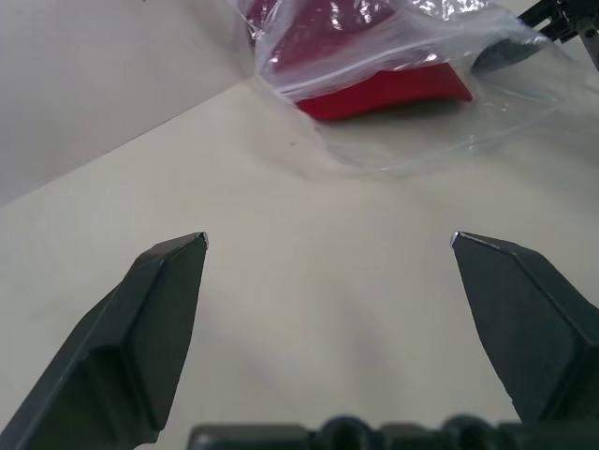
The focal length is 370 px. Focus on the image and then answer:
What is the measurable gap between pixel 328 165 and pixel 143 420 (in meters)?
0.21

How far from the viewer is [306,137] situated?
277 mm

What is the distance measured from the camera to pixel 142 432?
0.07 meters

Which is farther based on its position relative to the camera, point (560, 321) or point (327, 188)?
point (327, 188)

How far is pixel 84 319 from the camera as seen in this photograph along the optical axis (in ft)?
0.22

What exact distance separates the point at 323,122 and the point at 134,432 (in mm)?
253

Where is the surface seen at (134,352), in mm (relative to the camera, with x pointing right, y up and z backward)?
(-27, -21, -60)

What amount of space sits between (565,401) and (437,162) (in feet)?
0.70

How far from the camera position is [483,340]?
3.37 inches

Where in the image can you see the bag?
(413,112)

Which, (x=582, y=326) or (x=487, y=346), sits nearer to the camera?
(x=582, y=326)

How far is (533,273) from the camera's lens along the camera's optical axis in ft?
0.23

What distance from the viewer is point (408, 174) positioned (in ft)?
0.82

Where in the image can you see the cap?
(384,95)

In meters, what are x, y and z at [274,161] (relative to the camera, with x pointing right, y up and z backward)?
(-0.017, 0.046, -0.261)

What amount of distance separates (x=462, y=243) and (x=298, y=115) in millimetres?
220

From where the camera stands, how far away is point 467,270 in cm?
9.5

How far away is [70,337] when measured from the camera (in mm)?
63
